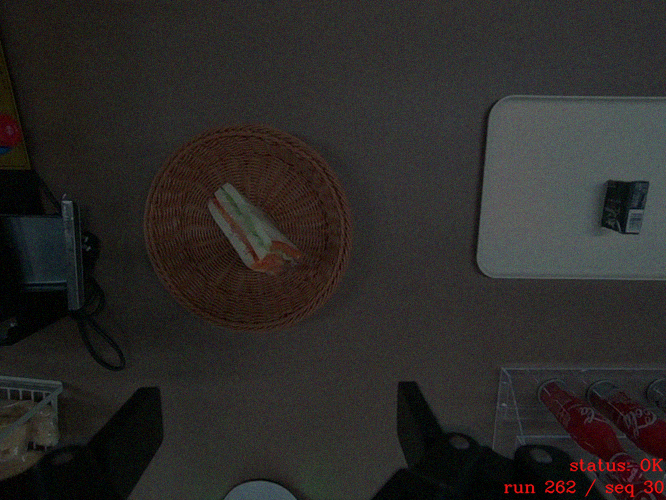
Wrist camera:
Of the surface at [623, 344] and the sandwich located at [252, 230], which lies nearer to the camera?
the sandwich located at [252, 230]
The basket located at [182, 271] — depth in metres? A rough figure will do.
The depth is 0.59 meters.
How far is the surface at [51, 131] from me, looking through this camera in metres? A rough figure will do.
Around 0.59 meters.
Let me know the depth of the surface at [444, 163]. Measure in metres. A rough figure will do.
It's roughly 0.59 meters from the lens.
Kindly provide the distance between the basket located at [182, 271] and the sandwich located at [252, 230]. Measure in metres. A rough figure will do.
approx 0.14 meters
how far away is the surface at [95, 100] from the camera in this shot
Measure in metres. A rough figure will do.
0.58 meters, roughly.
